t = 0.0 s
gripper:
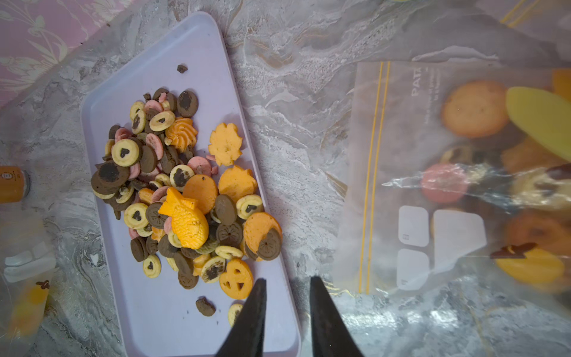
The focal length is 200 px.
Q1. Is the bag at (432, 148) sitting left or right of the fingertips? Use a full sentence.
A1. The side of the gripper that the bag at (432, 148) is on is the right.

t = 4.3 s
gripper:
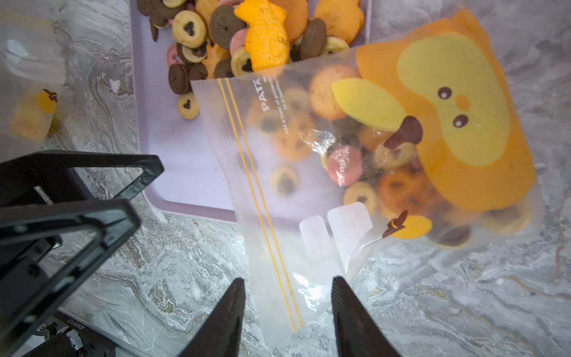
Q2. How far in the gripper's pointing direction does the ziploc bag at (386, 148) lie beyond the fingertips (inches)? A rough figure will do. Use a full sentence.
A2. Moving straight along its axis, the tool tip reaches the level of the ziploc bag at (386, 148) after 3 inches.

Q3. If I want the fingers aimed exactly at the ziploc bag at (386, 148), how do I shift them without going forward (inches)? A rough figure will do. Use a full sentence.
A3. The end effector points straight at the ziploc bag at (386, 148) after shifting 3 inches right and 2 inches up.

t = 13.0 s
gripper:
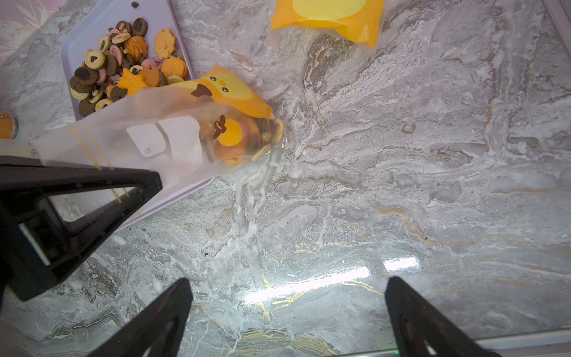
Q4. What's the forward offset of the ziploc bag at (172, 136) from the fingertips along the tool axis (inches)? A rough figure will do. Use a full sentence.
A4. Along where the gripper points, the separation between its tips and the ziploc bag at (172, 136) is 4 inches.

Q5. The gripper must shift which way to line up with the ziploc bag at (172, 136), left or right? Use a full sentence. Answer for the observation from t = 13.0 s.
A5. Relative to the gripper, the ziploc bag at (172, 136) is on the left.

